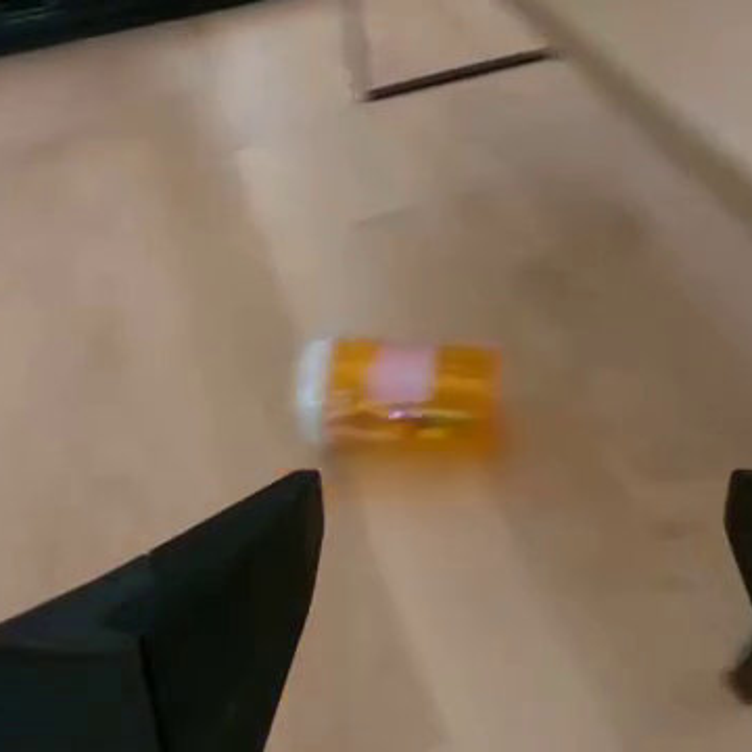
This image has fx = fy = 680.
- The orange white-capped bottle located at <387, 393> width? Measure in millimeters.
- 37 mm.
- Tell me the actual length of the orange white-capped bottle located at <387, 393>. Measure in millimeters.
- 74 mm.
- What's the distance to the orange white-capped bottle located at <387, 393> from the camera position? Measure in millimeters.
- 245 mm.
